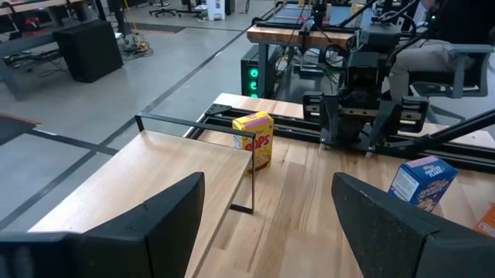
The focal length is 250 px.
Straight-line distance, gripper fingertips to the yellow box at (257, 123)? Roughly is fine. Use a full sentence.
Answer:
Measured at the fingertips, my distance to the yellow box at (257, 123) is 380 mm.
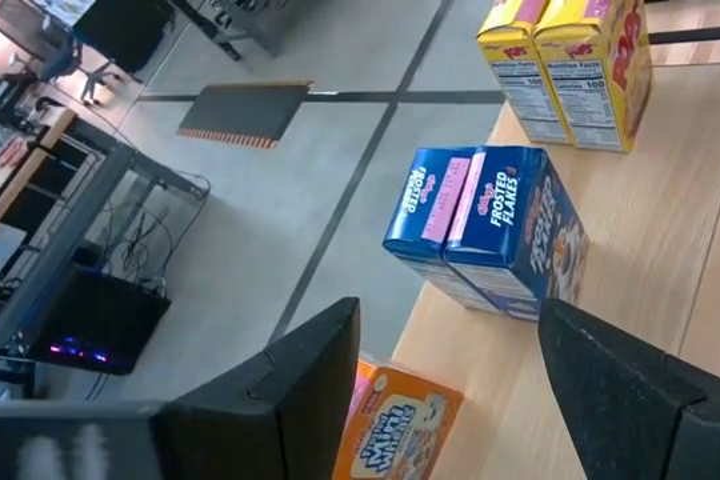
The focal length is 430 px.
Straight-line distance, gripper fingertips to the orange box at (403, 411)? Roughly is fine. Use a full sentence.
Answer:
Measured at the fingertips, my distance to the orange box at (403, 411) is 167 mm.
